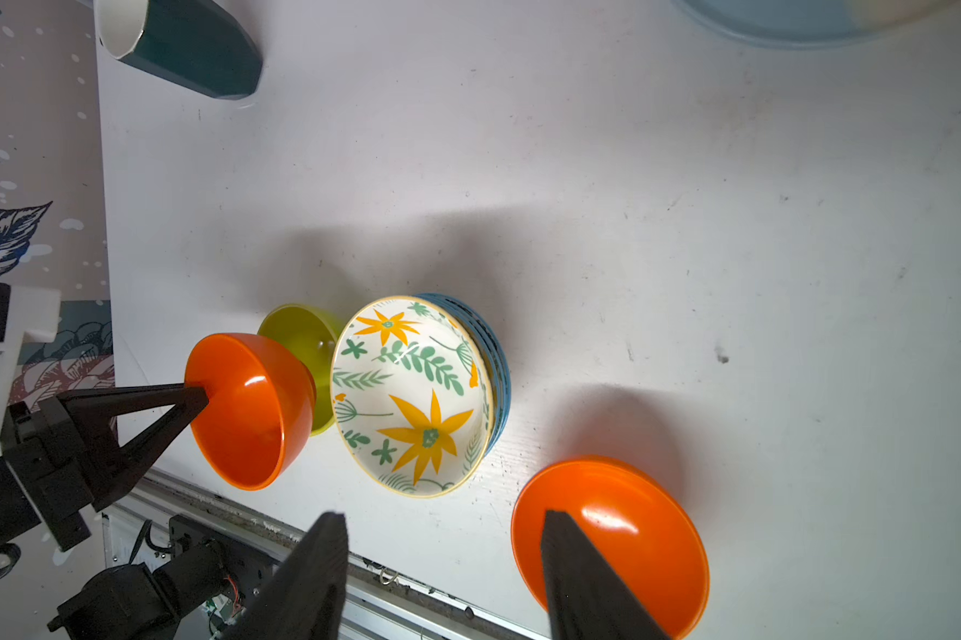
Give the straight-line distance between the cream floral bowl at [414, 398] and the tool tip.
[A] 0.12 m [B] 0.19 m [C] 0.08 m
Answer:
[B]
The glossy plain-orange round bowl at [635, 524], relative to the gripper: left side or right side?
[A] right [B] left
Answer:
[A]
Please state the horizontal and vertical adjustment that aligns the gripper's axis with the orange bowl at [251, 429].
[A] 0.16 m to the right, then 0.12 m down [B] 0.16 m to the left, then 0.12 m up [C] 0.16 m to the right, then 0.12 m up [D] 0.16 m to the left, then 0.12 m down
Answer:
[D]
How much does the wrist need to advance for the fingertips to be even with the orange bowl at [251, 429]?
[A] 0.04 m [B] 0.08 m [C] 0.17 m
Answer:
[C]
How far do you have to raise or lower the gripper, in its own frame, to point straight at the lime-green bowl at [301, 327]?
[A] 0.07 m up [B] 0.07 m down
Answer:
[B]
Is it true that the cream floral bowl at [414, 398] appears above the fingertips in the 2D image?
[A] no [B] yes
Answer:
[B]
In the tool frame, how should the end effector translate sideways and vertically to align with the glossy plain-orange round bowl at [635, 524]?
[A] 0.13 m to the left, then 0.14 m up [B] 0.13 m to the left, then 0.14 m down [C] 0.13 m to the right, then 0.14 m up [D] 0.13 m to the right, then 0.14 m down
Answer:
[D]
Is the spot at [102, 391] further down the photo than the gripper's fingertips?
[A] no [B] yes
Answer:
[A]
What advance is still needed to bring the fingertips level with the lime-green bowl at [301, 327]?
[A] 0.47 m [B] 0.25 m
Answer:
[B]
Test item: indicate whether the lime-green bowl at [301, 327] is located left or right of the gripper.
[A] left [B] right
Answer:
[A]
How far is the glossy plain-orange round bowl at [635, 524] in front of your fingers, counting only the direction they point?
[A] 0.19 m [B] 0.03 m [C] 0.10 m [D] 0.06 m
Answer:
[C]
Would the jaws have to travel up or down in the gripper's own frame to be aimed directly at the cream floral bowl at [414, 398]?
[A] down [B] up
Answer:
[A]
